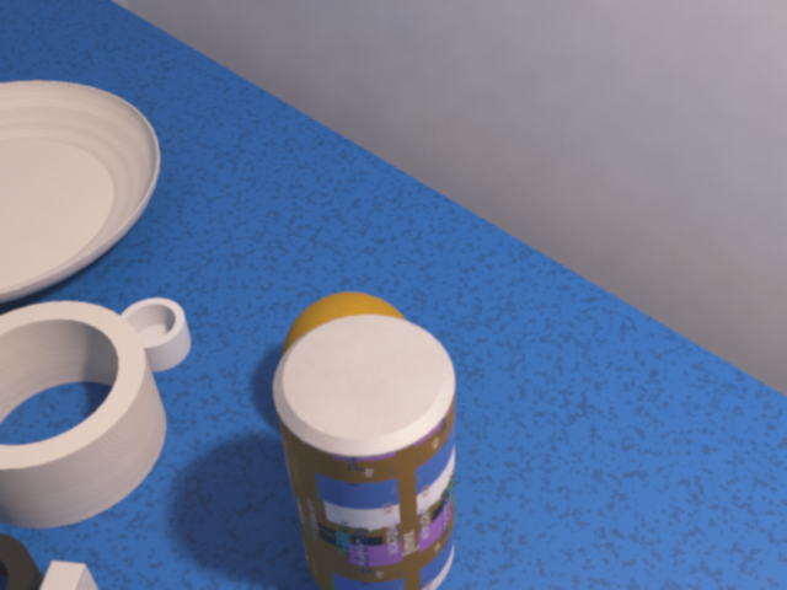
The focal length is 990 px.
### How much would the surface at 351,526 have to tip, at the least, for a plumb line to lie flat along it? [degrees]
0 deg

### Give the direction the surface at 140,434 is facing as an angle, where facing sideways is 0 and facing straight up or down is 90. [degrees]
0 deg

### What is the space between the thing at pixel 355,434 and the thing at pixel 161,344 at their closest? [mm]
123mm

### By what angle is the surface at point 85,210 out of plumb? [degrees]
90 deg

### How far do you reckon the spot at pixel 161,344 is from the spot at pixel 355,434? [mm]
204mm

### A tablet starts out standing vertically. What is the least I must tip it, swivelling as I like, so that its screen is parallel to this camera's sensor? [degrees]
45 deg

